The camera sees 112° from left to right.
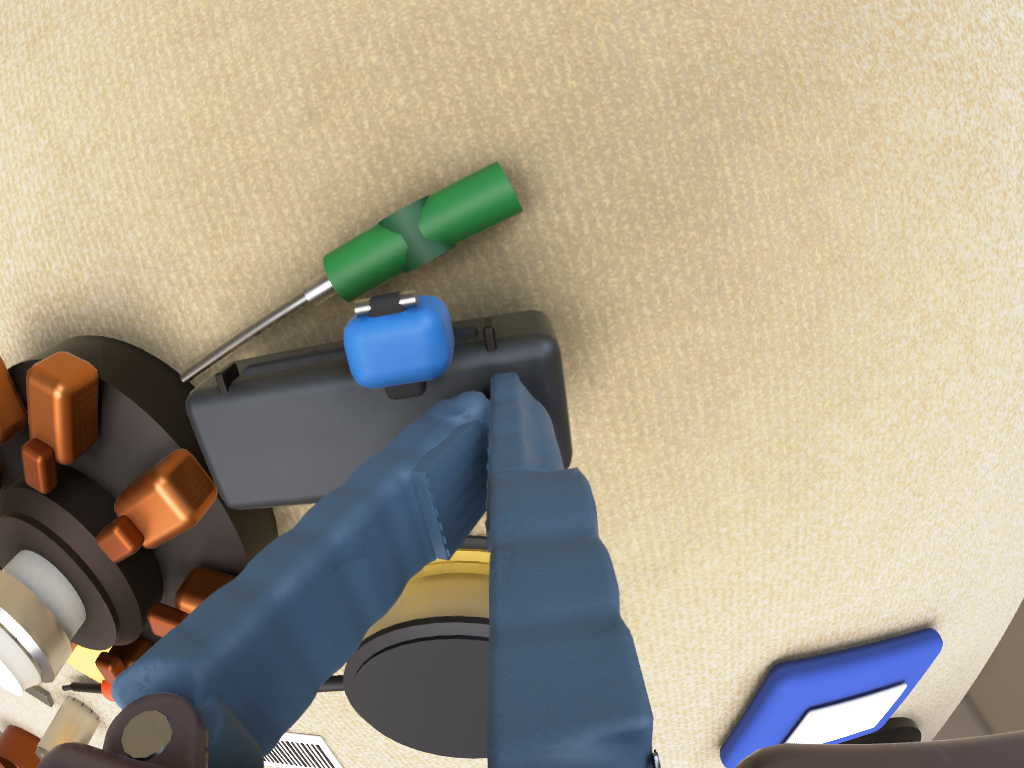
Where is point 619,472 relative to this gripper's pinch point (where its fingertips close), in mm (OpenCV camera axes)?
(67, 37, 97)

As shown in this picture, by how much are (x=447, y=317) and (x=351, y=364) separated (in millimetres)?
36

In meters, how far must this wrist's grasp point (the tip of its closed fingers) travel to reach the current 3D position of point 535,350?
0.03

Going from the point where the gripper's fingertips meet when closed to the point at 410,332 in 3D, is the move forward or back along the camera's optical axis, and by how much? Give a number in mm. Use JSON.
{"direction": "back", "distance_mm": 33}

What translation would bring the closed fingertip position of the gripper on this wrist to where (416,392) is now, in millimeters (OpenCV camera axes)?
(-26, -10, -22)

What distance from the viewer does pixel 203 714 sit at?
0.231 ft

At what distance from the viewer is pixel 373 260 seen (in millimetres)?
218

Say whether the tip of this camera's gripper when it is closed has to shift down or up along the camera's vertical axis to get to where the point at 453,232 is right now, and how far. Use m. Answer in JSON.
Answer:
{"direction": "up", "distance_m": 0.078}

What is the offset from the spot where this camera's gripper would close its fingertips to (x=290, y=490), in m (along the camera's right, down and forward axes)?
(-0.087, 0.032, 0.010)

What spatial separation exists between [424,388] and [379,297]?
1.33 inches

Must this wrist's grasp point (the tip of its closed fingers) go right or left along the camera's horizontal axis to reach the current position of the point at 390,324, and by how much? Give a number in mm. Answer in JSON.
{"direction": "left", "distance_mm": 32}

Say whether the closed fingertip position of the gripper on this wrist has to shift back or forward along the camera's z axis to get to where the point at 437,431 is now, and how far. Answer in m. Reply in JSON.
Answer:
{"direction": "back", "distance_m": 0.042}

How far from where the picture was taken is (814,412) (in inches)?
11.06

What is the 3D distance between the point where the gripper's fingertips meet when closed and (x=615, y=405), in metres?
0.10

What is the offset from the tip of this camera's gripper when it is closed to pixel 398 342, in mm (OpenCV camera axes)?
(-30, -26, -33)

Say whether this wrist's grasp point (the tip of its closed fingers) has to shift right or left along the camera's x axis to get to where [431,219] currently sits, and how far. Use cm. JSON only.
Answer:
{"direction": "left", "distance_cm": 2.8}

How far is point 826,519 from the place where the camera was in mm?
313

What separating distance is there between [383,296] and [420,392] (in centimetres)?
3.4

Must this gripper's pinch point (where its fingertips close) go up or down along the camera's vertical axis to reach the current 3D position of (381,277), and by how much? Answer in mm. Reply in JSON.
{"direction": "up", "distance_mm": 61}

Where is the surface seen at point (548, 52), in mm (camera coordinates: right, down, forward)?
(17, -154, 209)
